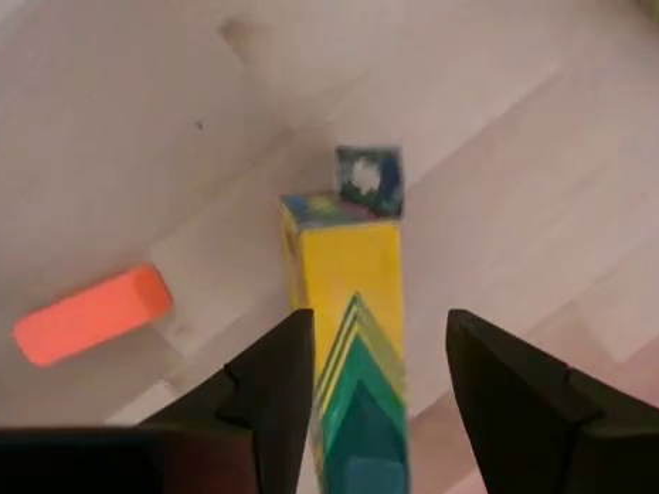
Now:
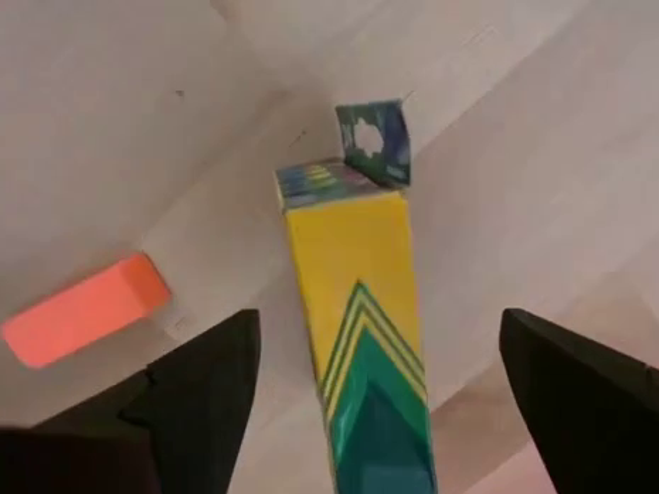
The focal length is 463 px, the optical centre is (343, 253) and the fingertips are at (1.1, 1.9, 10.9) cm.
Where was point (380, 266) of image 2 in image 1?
[375, 282]
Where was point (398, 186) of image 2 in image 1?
[393, 216]
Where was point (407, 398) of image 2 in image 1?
[389, 398]
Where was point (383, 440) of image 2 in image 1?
[367, 434]
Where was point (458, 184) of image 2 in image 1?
[437, 221]
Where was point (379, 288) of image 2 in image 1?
[372, 300]
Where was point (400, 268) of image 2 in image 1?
[390, 284]
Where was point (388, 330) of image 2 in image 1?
[377, 337]
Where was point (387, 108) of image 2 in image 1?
[388, 150]
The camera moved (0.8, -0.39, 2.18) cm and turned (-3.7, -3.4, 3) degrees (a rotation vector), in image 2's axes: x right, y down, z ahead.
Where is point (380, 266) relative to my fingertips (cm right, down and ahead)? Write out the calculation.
Match in image 1: (375, 282)
Lens distortion: small
Corrected for the turn = (375, 282) rotated by (3.7, 3.4, -3) degrees = (403, 250)
Disparity in x = 403 - 380 = 23 px
Pixels from centre = 403 - 343 = 60 px
Depth = (focal length * move right - pixels from centre * move ahead) / disparity = (463 * 0.8 - 60 * 2.18) / 23 = (370.4 - 130.8) / 23 = 239.6 / 23 = 10.4 cm
Right of the camera = (x - centre x) * depth / focal length = (380 - 343) * 10.4 / 463 = 0.8 cm
Down from the camera = (y - centre y) * depth / focal length = (266 - 253) * 10.4 / 463 = 0.3 cm
From the fingertips = (right, down, depth) - fingertips = (0.8, 0.3, 10.4) - (1.1, 1.9, 10.9) = (-0.3, -1.6, -0.5) cm
Between the fingers? maybe
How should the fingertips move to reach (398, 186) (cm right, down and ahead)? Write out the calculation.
Match in image 1: (393, 216)
Lens distortion: small
Corrected for the turn = (393, 216) rotated by (3.7, 3.4, -3) degrees = (419, 182)
Disparity in x = 419 - 398 = 21 px
Pixels from centre = 419 - 343 = 76 px
Depth = (focal length * move right - pixels from centre * move ahead) / disparity = (463 * 0.8 - 76 * 2.18) / 21 = (370.4 - 165.68) / 21 = 204.72 / 21 = 9.7 cm
Right of the camera = (x - centre x) * depth / focal length = (398 - 343) * 9.7 / 463 = 1.2 cm
Down from the camera = (y - centre y) * depth / focal length = (186 - 253) * 9.7 / 463 = -1.4 cm
From the fingertips = (right, down, depth) - fingertips = (1.2, -1.4, 9.7) - (1.1, 1.9, 10.9) = (0.1, -3.3, -1.2) cm
Between the fingers? no
